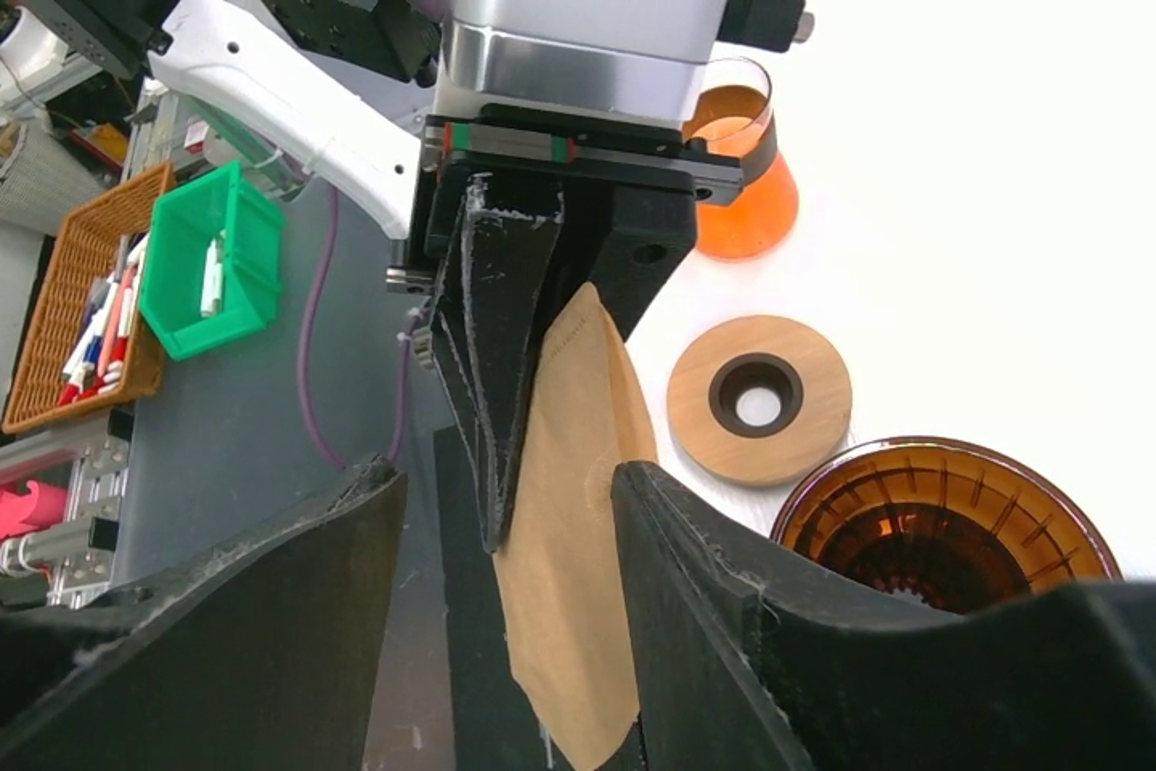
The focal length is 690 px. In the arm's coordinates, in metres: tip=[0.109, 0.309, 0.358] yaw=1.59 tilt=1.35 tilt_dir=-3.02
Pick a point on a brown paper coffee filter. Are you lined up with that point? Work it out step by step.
Brown paper coffee filter: pixel (559, 577)
Going straight down, the gripper lands at: (733, 635)
Gap right in the image ≈ -0.006 m
Gap up in the image ≈ -0.014 m, after correcting for the viewing angle (in raw pixels, the point is above the landing spot)
Image right, in the arm's axes = (cos(yaw), sin(yaw)) = (cos(1.59), sin(1.59)) = (-0.019, 1.000)
Image up, in the arm's axes = (-sin(yaw), cos(yaw)) = (-1.000, -0.019)
Move = gap right · image right + gap up · image up = -0.006 · (-0.019, 1.000) + (-0.014) · (-1.000, -0.019) = (0.014, -0.006) m
New position = tip + move = (0.109, 0.309) + (0.014, -0.006) = (0.123, 0.303) m
Length of the move = √(0.014² + (-0.006)²) = 0.015 m
Lined up (within 0.02 m)? 0.015 < 0.02, so yes
